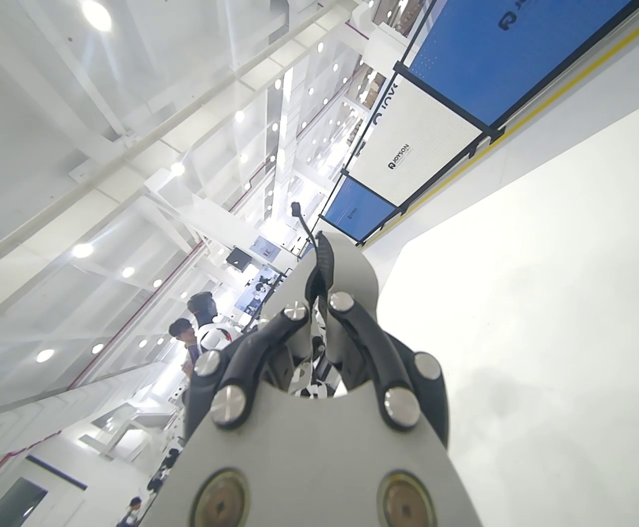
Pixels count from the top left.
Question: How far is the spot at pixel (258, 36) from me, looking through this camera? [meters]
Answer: 6.098 m

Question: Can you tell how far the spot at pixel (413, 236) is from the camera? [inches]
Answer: 95.1 in

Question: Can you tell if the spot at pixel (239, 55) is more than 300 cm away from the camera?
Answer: yep

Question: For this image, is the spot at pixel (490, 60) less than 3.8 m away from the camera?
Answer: yep

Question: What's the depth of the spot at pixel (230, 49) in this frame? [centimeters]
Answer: 573.8 cm

